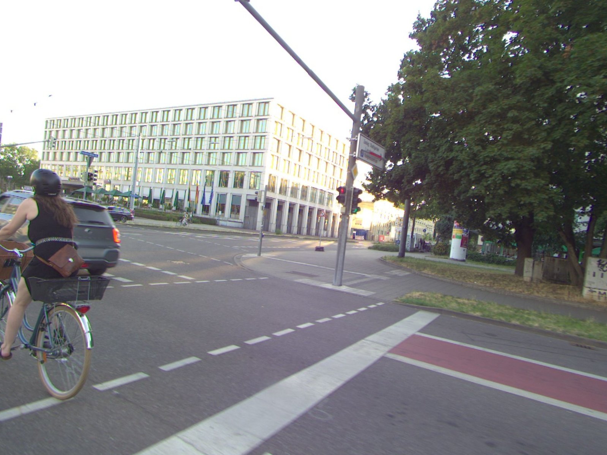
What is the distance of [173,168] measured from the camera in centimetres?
7916

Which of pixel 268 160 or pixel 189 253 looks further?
pixel 268 160

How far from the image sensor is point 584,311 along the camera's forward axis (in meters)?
12.2

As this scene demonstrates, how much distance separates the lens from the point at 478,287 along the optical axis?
15.1 meters

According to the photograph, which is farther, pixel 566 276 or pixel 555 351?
pixel 566 276

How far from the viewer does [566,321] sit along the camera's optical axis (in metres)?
9.82

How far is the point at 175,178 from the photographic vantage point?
7882 centimetres

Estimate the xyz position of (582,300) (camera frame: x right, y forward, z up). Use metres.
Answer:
(10.10, 13.45, -2.52)

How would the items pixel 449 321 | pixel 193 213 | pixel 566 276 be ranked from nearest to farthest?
pixel 449 321 < pixel 566 276 < pixel 193 213

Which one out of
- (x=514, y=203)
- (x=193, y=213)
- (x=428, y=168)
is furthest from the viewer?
(x=193, y=213)

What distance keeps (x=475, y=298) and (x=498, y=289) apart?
7.99ft

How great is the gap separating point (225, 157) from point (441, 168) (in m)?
62.7

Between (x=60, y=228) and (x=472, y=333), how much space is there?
24.6ft

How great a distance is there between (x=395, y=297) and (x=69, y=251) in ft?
32.3

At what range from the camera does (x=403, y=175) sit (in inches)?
634

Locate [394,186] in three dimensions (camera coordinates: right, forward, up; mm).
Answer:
(3986, 16489, 1720)

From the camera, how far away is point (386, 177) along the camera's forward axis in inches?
658

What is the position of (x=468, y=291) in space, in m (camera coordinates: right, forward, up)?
(6.30, 14.19, -2.34)

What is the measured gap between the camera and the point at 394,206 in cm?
1663

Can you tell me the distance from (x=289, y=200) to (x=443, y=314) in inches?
2537

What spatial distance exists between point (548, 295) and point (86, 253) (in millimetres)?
15652

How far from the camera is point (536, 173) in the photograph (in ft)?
39.7
